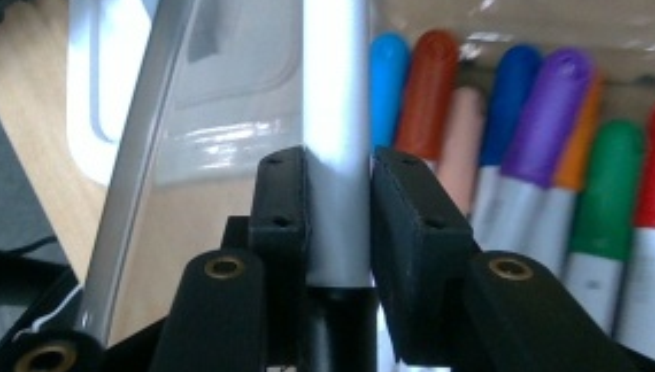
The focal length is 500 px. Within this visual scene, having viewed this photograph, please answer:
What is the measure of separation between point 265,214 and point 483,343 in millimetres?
37

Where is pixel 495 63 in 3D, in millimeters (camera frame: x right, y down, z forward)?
(67, -50, 205)

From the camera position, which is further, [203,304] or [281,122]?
[281,122]

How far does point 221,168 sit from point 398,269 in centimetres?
16.1

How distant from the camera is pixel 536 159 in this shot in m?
0.166

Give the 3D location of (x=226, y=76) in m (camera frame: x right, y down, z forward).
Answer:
(-0.048, -0.052, 0.234)

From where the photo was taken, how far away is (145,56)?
0.099 m

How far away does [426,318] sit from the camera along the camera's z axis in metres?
0.080

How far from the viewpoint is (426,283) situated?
78mm

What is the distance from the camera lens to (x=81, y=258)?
0.833ft

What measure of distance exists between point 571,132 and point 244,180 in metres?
0.134

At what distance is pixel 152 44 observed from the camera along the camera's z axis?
0.323 feet

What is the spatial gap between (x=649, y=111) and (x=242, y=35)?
16.9 cm

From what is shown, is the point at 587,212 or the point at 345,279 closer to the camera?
the point at 345,279

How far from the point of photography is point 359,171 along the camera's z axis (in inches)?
3.99

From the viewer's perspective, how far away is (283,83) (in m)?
0.225

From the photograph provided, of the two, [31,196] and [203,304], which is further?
[31,196]

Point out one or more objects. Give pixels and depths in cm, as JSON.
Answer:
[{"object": "white marker", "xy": [336, 90], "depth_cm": 10.3}]
